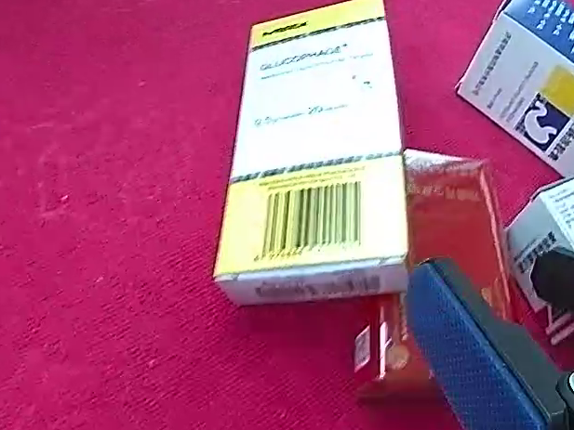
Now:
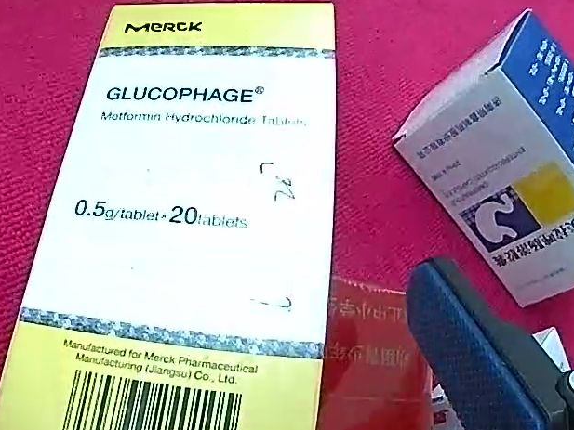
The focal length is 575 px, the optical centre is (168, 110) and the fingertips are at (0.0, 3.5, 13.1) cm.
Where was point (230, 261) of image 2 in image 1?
[342, 125]
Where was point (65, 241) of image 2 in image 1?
[251, 140]
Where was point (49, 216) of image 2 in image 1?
[239, 134]
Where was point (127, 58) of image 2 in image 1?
[268, 48]
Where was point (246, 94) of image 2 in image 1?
[338, 48]
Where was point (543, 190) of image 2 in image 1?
[560, 89]
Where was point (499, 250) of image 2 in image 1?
[549, 147]
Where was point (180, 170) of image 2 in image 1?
[308, 90]
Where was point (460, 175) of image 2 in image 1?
[505, 98]
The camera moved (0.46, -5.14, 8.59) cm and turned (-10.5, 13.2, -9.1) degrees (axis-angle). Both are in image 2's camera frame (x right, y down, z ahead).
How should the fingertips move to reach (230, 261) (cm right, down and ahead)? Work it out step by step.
Same point in image 1: (342, 125)
Lens distortion: small
With the camera's turn undone = (342, 125) rotated by (10.5, -13.2, 9.1) degrees = (209, 37)
Disparity in y = 37 - 261 = -224 px
Pixels from centre = 37 - 110 = -73 px
Depth = (focal length × move down - pixels from centre × move ahead) / disparity = (575 × (-5.14) - (-73) × 8.59) / (-224) = (-2955.5 - (-627.07)) / (-224) = -2328.43 / (-224) = 10.4 cm
Right of the camera = (x - centre x) × depth / focal length = (230 - 168) × 10.4 / 575 = 1.1 cm
Down from the camera = (y - centre y) × depth / focal length = (261 - 110) × 10.4 / 575 = 2.7 cm
Offset = (right, down, depth) - fingertips = (1.1, 2.7, 10.4) - (0.0, 3.5, 13.1) = (1.1, -0.8, -2.7) cm
If I closed now, would that point be between the fingertips? maybe
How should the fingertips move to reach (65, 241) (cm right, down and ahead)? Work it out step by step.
Same point in image 1: (251, 140)
Lens distortion: small
With the camera's turn undone = (251, 140) rotated by (10.5, -13.2, 9.1) degrees = (121, 37)
Disparity in y = 37 - 241 = -204 px
Pixels from centre = 37 - 110 = -73 px
Depth = (focal length × move down - pixels from centre × move ahead) / disparity = (575 × (-5.14) - (-73) × 8.59) / (-204) = (-2955.5 - (-627.07)) / (-204) = -2328.43 / (-204) = 11.4 cm
Right of the camera = (x - centre x) × depth / focal length = (65 - 168) × 11.4 / 575 = -2.0 cm
Down from the camera = (y - centre y) × depth / focal length = (241 - 110) × 11.4 / 575 = 2.6 cm
Offset = (right, down, depth) - fingertips = (-2.0, 2.6, 11.4) - (0.0, 3.5, 13.1) = (-2.0, -0.9, -1.7) cm
If I closed now, would that point be between the fingertips? maybe
